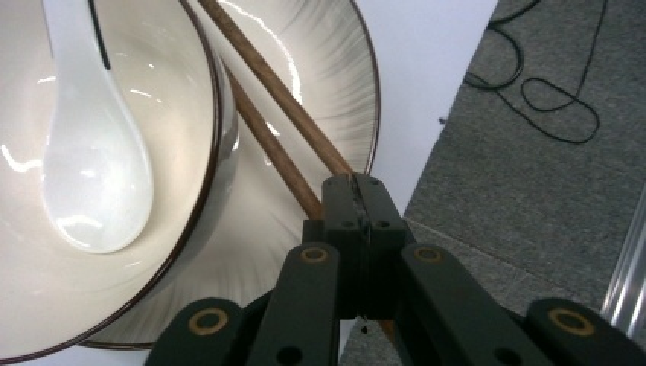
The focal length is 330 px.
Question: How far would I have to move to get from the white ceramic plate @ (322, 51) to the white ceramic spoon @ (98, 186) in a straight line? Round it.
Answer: 11 centimeters

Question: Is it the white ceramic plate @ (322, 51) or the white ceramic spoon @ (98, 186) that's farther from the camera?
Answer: The white ceramic plate

